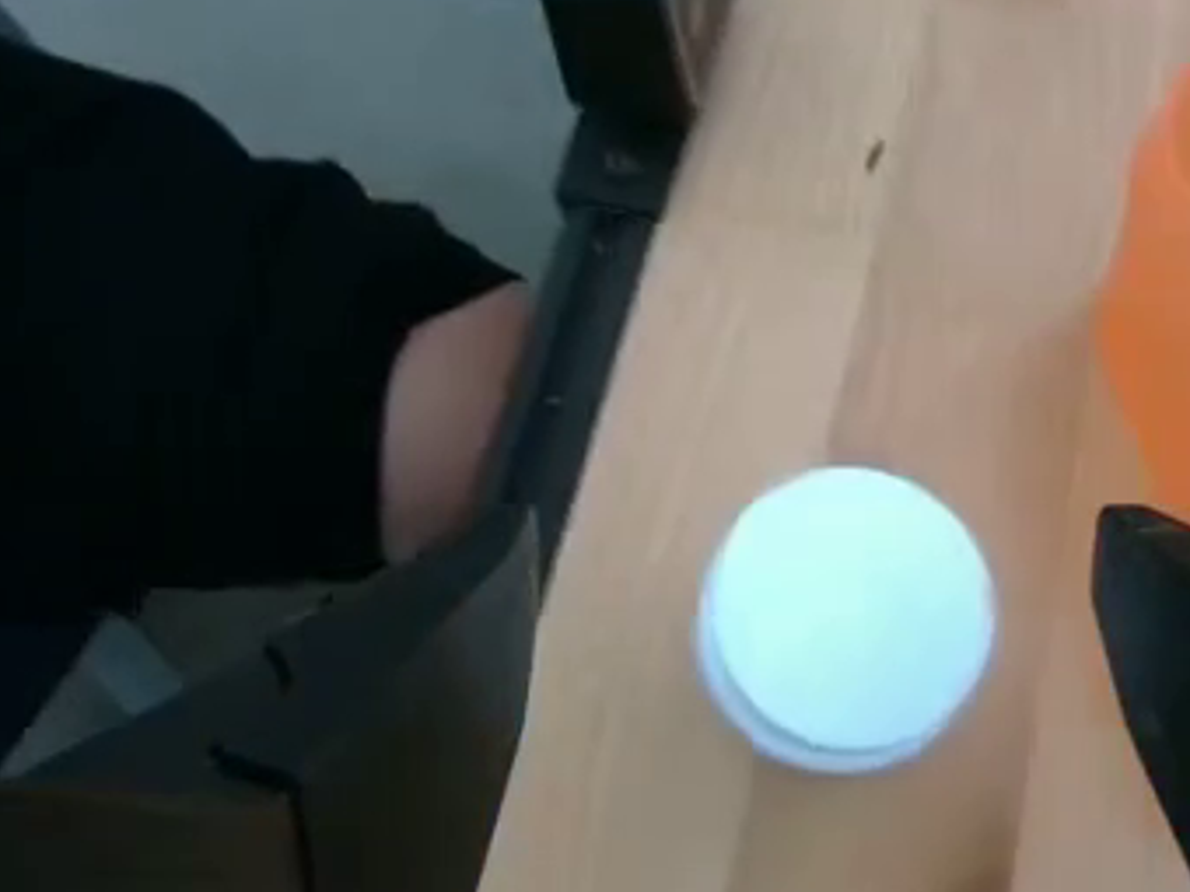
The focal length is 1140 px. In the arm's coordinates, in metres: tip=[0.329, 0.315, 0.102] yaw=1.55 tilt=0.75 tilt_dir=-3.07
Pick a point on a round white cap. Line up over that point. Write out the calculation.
Round white cap: at (848, 589)
Going straight down, the gripper lands at: (811, 604)
Offset right in the image ~ 0.004 m
Offset up in the image ~ 0.002 m
Image right, in the arm's axes = (cos(yaw), sin(yaw)) = (cos(1.55), sin(1.55)) = (0.021, 1.000)
Image up, in the arm's axes = (-sin(yaw), cos(yaw)) = (-1.000, 0.021)
Move = offset right * image right + offset up * image up = 0.004 * (0.021, 1.000) + 0.002 * (-1.000, 0.021) = (-0.002, 0.004) m
New position = tip + move = (0.329, 0.315) + (-0.002, 0.004) = (0.327, 0.319) m
Length of the move = sqrt((-0.002)**2 + 0.004**2) = 0.004 m
Already lined up (within 0.02 m)? 0.004 < 0.02, so yes
